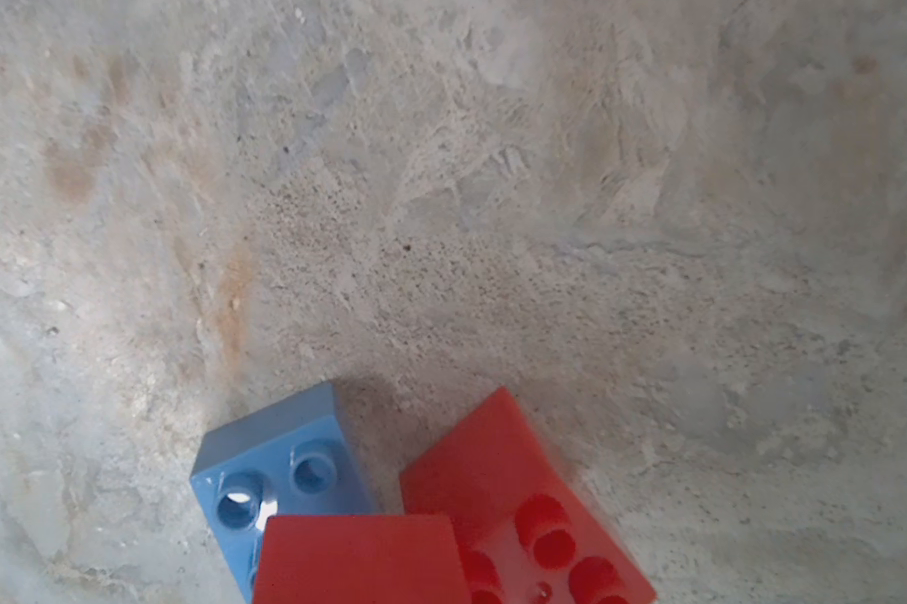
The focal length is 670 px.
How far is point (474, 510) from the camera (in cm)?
12.8
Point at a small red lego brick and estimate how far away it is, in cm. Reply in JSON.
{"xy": [548, 568], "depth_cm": 11.8}
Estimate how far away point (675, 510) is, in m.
0.164
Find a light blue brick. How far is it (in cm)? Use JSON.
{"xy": [275, 464], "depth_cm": 13.2}
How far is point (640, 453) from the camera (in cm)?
16.1
